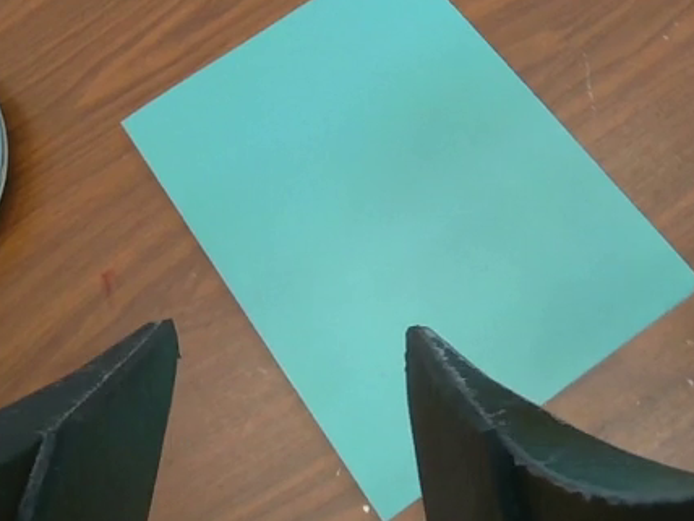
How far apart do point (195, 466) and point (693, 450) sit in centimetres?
29.4

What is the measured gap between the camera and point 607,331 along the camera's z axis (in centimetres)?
38.3

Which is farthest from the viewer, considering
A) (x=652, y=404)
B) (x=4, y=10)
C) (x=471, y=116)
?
(x=4, y=10)

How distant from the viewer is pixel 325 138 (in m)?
0.427

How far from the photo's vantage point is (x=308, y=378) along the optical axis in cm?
39.9

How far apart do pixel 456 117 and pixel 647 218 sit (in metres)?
0.134

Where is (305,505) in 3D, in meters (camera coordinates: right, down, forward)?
(-0.025, 0.148, 0.387)

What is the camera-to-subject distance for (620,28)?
1.368ft

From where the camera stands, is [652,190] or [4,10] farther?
[4,10]

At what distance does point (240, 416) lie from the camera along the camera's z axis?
40.2 centimetres

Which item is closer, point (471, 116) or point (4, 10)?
point (471, 116)

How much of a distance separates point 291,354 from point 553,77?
0.820ft

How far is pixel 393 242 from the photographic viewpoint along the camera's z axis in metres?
0.408

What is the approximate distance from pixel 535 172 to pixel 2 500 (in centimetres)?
38.3

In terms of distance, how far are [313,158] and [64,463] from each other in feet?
1.173

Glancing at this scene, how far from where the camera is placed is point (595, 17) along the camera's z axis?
421 millimetres

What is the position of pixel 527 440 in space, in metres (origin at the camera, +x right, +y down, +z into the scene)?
(0.023, 0.023, 0.082)

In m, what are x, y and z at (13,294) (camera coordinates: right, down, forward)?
(-0.235, 0.024, 0.436)

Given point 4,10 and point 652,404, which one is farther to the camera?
point 4,10

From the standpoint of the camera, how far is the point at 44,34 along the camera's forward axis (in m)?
0.472

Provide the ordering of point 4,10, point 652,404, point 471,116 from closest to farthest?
1. point 652,404
2. point 471,116
3. point 4,10

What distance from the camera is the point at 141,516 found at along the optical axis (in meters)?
0.117
